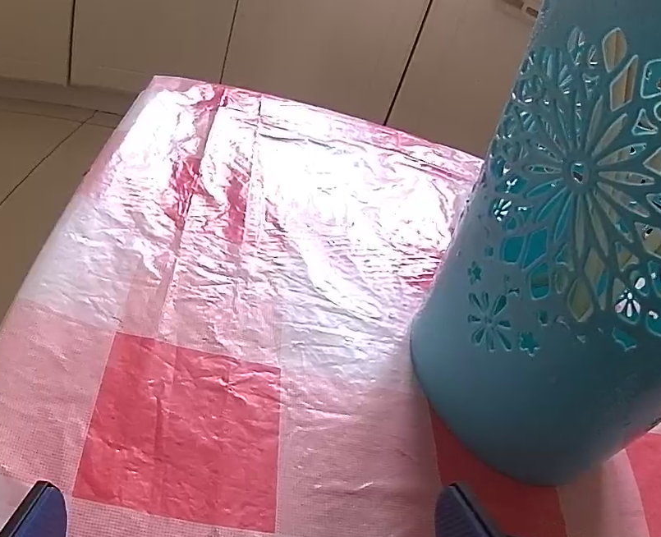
Q1. Need to know the nearer one: the red-and-white checked tablecloth at (186, 408) or the teal cut-out basket at (638, 252).
A1. The teal cut-out basket.

Q2. Find the distance between pixel (100, 130) and the camera. I need it in m.
A2. 1.064 m.

Q3. Is pixel (263, 71) or pixel (510, 529) the nearer one?
A3. Pixel (510, 529).

Q4. camera to pixel (350, 54) distance pls
I need it in m.
A4. 1.012 m.

Q5. Looking at this photo, is pixel (459, 280) or pixel (221, 513) farther from where the picture was taken?
A5. Pixel (459, 280).

